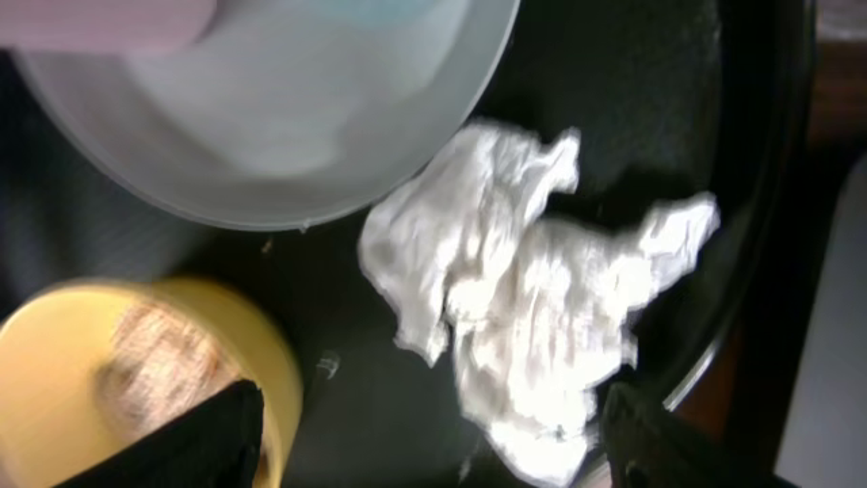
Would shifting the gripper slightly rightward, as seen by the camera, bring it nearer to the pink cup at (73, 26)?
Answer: No
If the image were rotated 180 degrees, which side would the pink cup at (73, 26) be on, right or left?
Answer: Right
